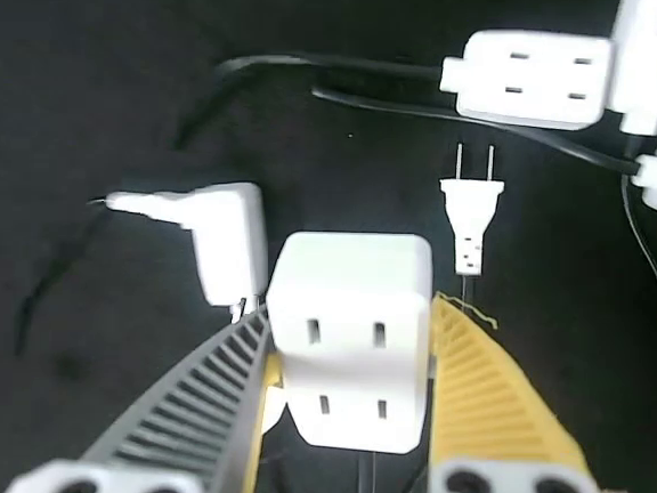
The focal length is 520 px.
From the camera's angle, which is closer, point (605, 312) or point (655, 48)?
point (655, 48)

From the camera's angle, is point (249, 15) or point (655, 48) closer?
point (655, 48)

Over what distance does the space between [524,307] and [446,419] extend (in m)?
0.15

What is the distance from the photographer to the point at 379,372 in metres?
0.12

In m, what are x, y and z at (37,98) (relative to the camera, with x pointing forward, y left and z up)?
(0.238, 0.134, 0.068)

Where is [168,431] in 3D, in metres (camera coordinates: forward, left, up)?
(0.087, 0.026, -0.031)

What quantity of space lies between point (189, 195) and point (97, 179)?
57mm

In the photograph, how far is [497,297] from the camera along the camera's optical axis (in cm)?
23.3

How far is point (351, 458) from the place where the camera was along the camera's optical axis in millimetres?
268

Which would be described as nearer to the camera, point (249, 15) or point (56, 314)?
point (249, 15)

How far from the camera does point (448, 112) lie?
0.21m

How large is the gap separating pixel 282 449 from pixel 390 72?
193 mm

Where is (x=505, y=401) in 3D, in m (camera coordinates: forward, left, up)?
(0.095, -0.032, -0.028)

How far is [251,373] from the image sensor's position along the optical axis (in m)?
0.10

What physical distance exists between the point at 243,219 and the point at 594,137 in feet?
0.48

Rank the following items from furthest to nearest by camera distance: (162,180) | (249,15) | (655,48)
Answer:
(162,180) → (249,15) → (655,48)

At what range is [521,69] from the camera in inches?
7.22

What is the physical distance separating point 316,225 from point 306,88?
6.0cm

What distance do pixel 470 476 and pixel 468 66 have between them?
0.15 metres

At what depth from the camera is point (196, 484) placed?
0.07m

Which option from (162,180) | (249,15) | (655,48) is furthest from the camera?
(162,180)

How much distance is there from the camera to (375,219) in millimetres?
231

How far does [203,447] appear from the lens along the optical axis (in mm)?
84
